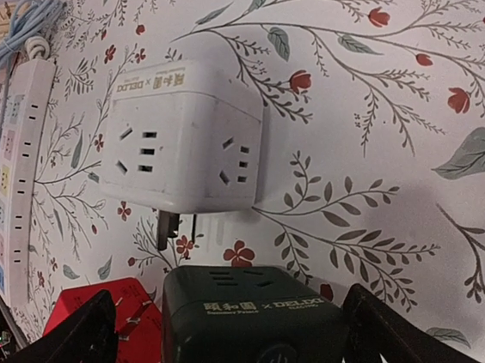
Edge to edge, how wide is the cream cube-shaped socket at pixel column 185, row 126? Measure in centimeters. 6.9 centimeters or so.
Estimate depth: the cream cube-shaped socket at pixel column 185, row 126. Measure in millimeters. It's about 99 millimeters away.
